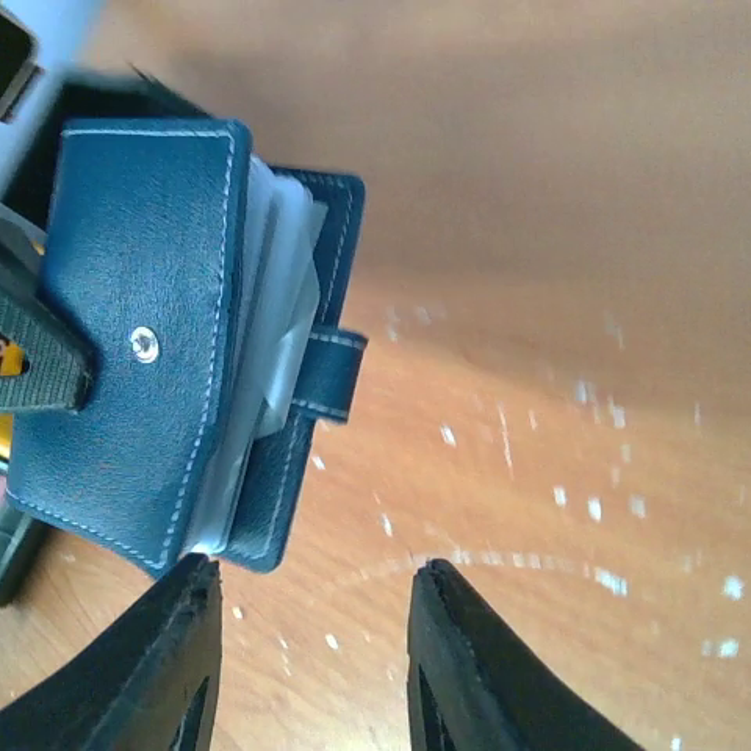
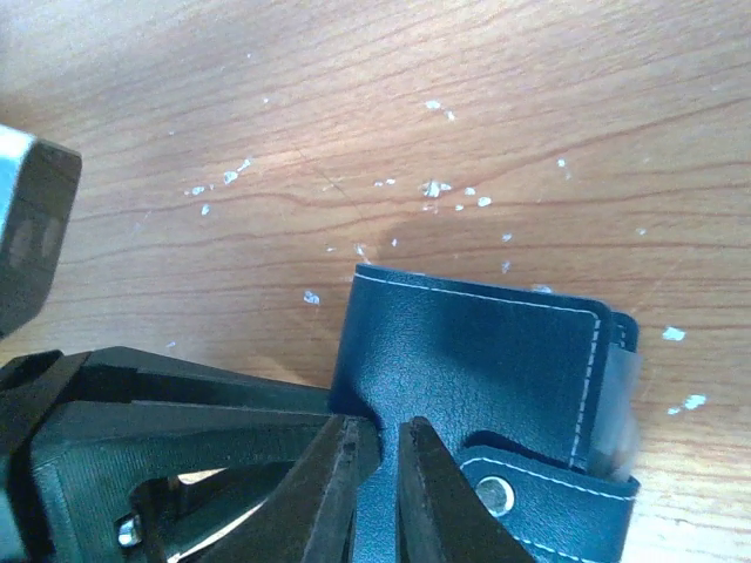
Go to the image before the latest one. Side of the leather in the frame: left.
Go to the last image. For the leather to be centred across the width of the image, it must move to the left.
